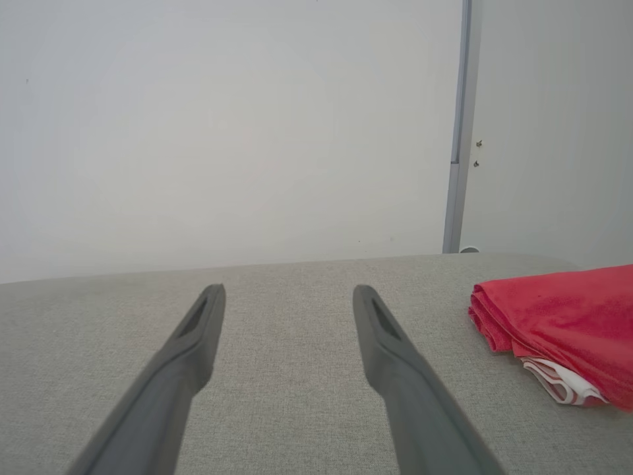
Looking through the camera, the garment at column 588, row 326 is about 27.0 cm away.
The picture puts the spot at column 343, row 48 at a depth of 56.5 cm.
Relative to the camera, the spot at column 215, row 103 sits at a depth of 59.4 cm.
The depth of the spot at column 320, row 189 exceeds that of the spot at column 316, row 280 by 21.7 cm.
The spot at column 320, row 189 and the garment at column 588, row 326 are 46.2 cm apart.
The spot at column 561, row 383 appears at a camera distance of 23.7 cm.
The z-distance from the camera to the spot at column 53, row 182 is 65.1 cm.
